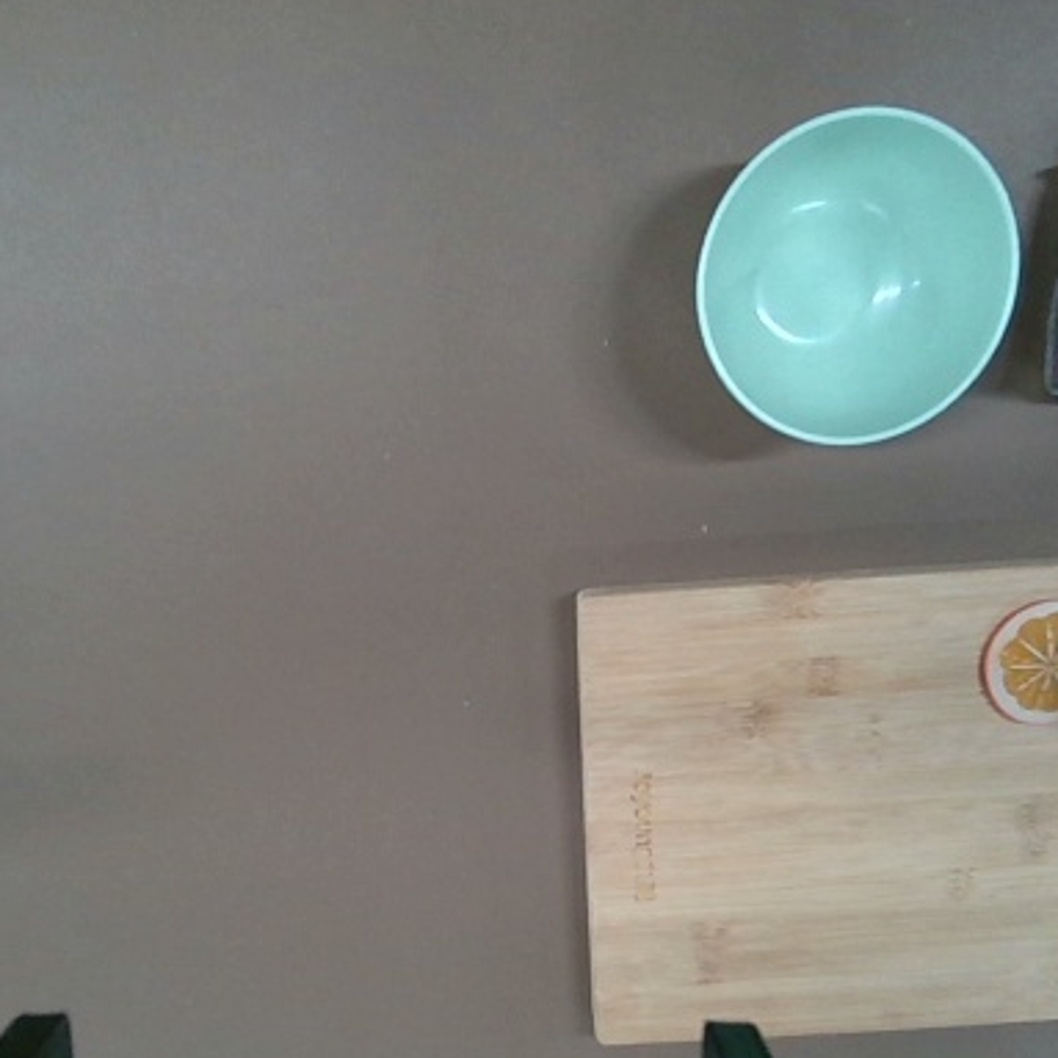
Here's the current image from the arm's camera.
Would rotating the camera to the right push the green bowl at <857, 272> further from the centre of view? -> No
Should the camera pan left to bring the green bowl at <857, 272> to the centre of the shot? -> No
